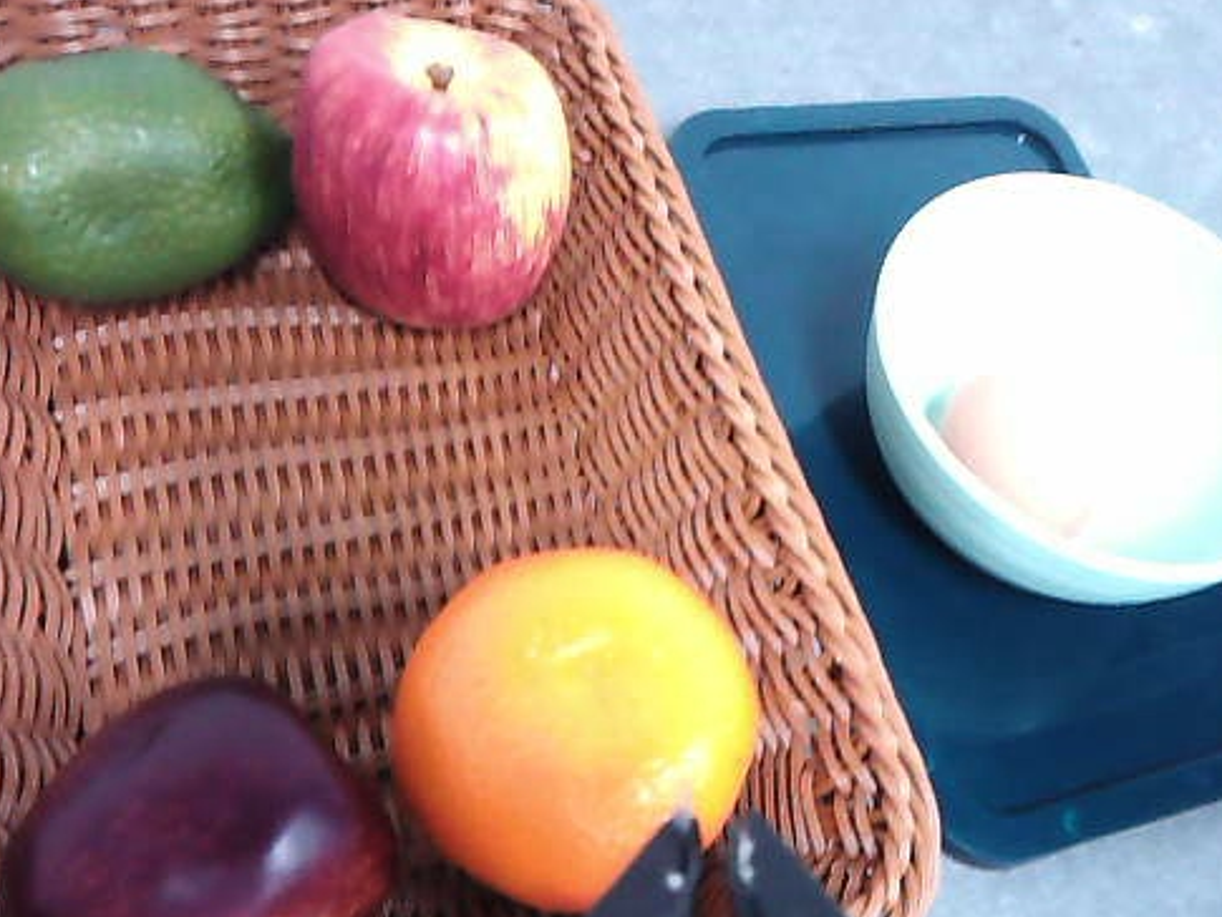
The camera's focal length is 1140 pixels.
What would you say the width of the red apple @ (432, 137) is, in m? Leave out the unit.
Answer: 0.066
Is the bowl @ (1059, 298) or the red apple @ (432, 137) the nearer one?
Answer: red apple
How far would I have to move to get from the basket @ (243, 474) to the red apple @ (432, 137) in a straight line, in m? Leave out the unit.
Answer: 0.097
